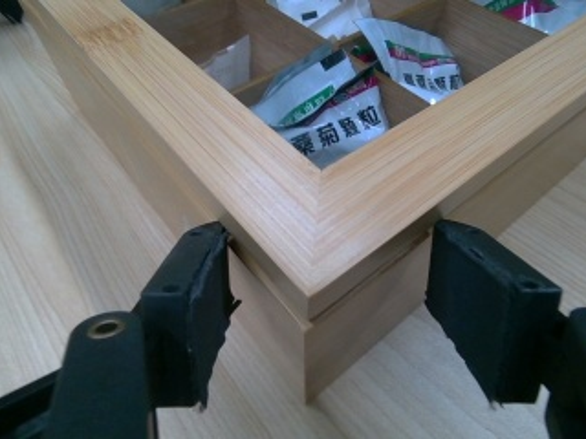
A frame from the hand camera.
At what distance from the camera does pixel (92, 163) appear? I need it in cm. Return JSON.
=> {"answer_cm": 22.5}
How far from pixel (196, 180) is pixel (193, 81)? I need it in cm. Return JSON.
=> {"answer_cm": 3.3}
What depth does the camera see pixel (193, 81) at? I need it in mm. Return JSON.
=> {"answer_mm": 106}
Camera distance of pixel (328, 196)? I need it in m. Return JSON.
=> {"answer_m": 0.083}
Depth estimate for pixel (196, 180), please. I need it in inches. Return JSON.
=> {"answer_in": 3.5}
